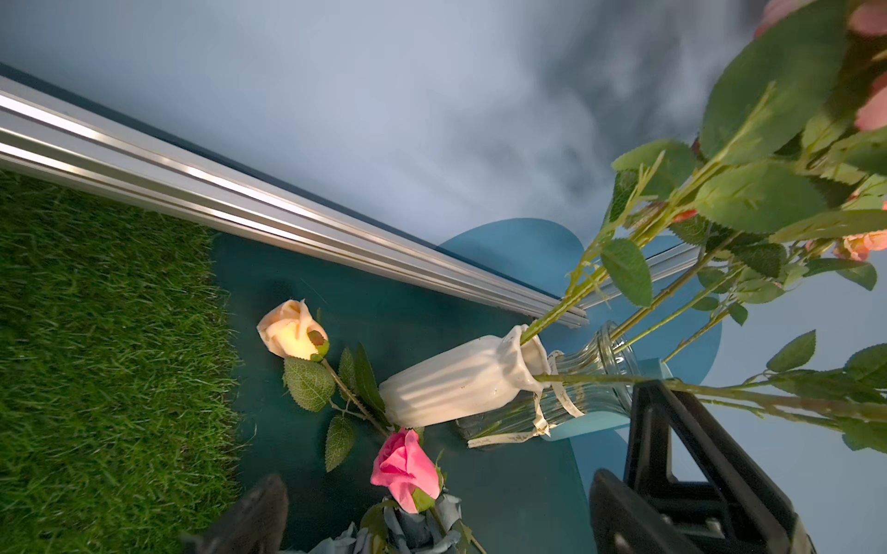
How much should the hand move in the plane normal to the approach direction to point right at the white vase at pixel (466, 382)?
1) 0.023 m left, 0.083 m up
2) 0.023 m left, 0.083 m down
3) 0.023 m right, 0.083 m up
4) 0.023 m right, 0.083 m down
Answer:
4
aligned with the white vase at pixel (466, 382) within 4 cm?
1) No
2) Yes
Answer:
1
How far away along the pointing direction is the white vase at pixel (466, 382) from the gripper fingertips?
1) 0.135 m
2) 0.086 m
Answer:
1
